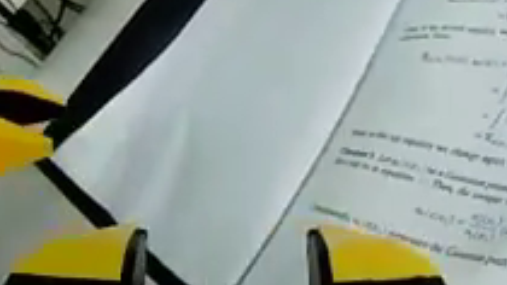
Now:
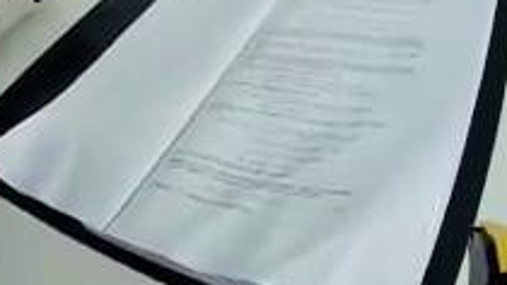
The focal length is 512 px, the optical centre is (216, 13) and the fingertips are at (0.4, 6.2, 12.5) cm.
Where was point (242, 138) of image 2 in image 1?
[482, 92]
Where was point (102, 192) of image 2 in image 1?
[228, 226]
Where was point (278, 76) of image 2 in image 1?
out of view
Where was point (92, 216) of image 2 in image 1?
[212, 267]
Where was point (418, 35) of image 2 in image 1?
out of view
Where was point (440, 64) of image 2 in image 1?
out of view
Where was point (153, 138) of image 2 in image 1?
[310, 118]
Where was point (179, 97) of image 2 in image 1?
[349, 27]
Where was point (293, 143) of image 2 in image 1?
out of view
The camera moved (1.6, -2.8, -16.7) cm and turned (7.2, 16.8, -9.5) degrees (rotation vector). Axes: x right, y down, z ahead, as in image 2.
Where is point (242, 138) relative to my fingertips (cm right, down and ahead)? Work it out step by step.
In image 1: (482, 92)
Lens distortion: too large to triangulate
Depth by eye ≈ 31.8 cm
Right of the camera ≈ 1.7 cm
Down from the camera ≈ 8.0 cm
From the fingertips = (right, down, depth) − fingertips = (1.7, 8.0, 31.8) − (0.4, 6.2, 12.5) = (1.3, 1.8, 19.3) cm
Between the fingers? no
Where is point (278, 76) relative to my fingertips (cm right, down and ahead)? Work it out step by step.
In image 1: out of view, so can't triangulate
Depth by eye ≈ 35.6 cm
Right of the camera = (x − centre x) × depth / focal length = (278 − 216) × 35.6 / 512 = 4.3 cm
Down from the camera = (y − centre y) × depth / focal length = (76 − 13) × 35.6 / 512 = 4.4 cm
From the fingertips = (right, down, depth) − fingertips = (4.3, 4.4, 35.6) − (0.4, 6.2, 12.5) = (3.9, -1.8, 23.1) cm
Between the fingers? no
